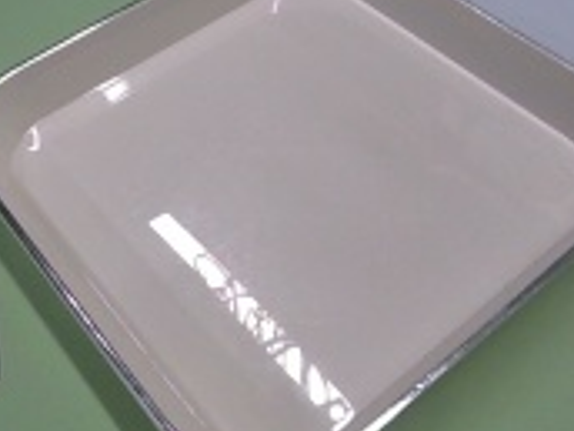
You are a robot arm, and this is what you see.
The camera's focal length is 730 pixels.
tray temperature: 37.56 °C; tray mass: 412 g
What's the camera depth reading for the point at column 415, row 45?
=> Approximately 24.5 cm.
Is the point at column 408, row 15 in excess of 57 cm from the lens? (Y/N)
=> N
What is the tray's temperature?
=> The tray's temperature is 37.56 °C.
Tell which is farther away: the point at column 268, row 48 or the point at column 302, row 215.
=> My answer is the point at column 268, row 48.
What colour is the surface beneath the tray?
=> Mostly green
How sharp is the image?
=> Soft and slightly blurry
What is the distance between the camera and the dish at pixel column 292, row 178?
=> Maybe 21.5 cm.
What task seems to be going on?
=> Unclear; perhaps inspecting an empty tray
